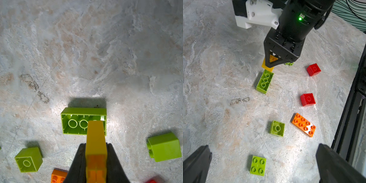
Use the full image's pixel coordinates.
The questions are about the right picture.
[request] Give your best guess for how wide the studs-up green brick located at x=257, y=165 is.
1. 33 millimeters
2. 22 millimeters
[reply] 1
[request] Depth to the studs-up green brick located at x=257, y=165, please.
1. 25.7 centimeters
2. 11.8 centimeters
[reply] 1
